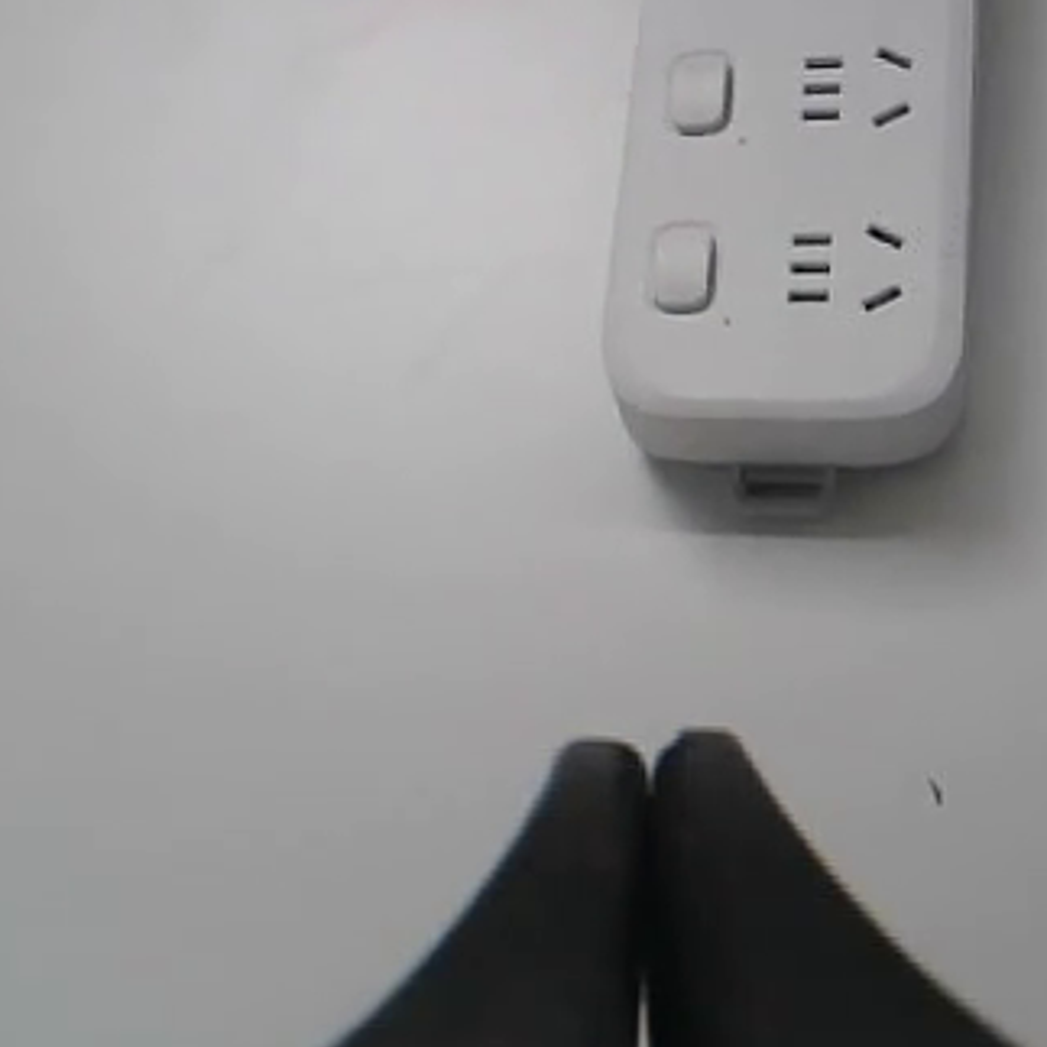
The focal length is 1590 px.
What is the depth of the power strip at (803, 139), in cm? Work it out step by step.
Physical size ≈ 7.0 cm
Edge pixels: (630, 133), (970, 146)
Size in pixels = √((970 − 630)² + (146 − 133)²) = 340 px
Distance from the camera = focal length × physical size ÷ size in pixels = 1590 × 7.0 ÷ 340 = 32.7 cm
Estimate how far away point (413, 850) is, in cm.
31.5
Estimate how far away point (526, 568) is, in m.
0.333
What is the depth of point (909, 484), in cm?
32.3
